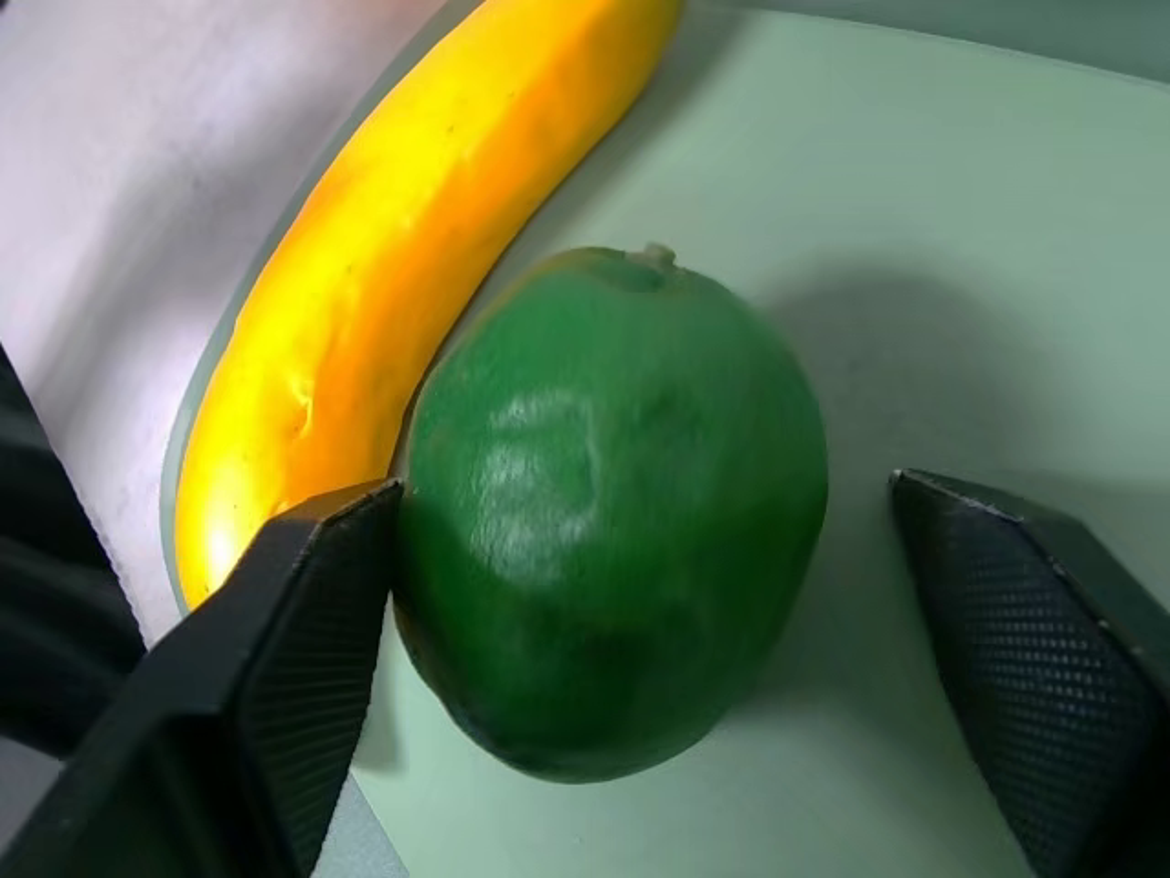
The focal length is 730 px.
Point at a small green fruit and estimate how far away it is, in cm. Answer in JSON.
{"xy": [613, 514], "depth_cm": 7.1}
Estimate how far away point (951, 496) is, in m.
0.085
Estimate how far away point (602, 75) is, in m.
0.138
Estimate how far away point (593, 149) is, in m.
0.150
